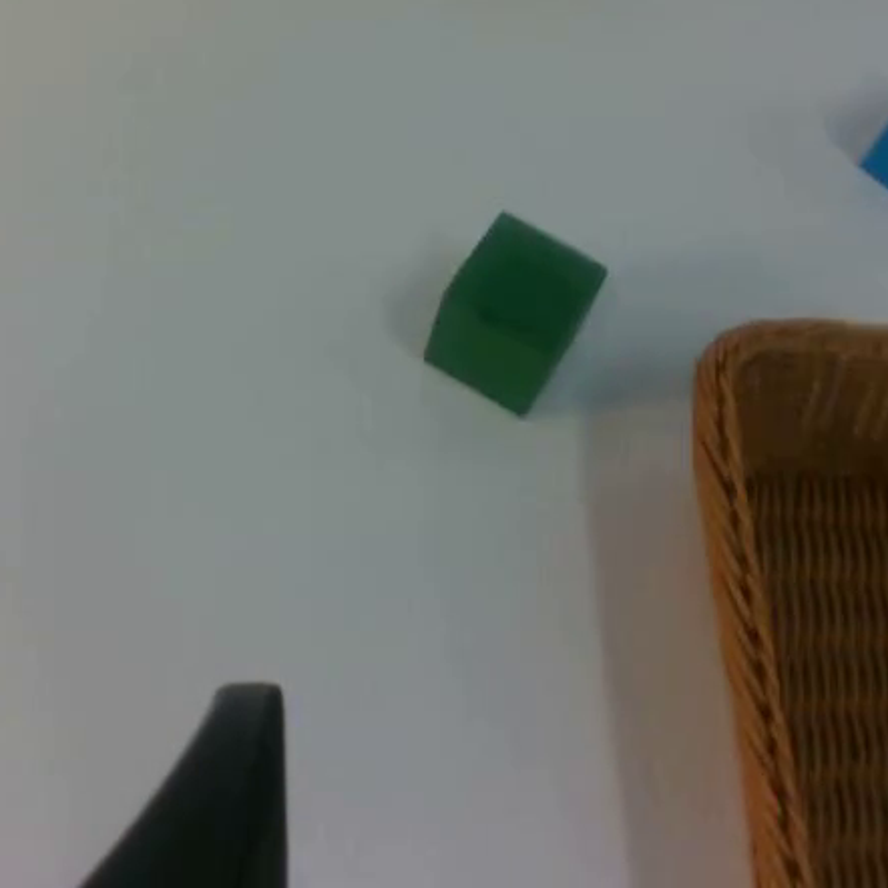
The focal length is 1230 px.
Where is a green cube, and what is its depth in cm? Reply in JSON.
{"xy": [519, 300], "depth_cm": 47.0}
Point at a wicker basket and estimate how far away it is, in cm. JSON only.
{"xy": [822, 416], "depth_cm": 47.7}
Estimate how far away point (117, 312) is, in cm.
51.1
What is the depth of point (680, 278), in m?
0.55
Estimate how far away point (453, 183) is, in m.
0.56
